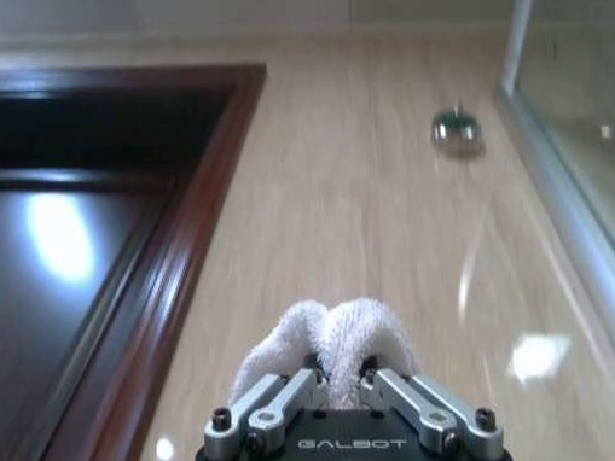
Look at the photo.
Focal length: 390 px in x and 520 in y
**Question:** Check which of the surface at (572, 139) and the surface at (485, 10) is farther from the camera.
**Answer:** The surface at (485, 10) is farther.

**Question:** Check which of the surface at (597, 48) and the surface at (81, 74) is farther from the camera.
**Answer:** The surface at (81, 74) is farther.

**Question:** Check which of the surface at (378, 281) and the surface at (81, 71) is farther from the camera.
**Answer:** The surface at (81, 71) is farther.

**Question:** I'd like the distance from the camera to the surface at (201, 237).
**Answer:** I'd estimate 23 in.

